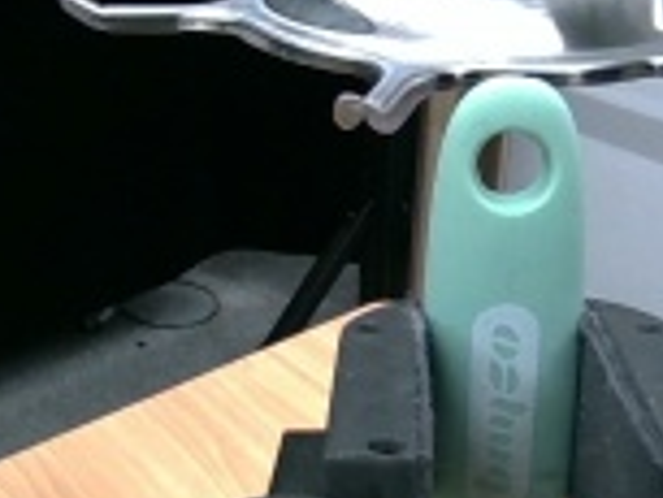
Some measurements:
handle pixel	(504, 430)
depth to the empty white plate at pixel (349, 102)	no empty white plate in view
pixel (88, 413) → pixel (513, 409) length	176 cm
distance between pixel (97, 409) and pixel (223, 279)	54 cm
